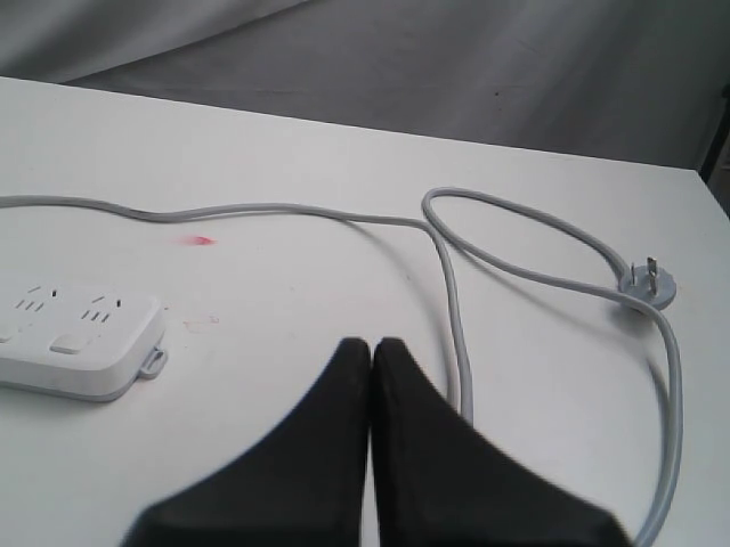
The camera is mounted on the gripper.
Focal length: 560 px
A puck slides from the plug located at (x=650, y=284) horizontally toward the right border of the image. Will it go over the image's central vertical line?

no

From the camera's view, which way should the gripper move to get away from the plug: left or right?

left

Say someone nudges the power strip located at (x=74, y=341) straight away from the middle of the picture. Would it slide left or right?

left

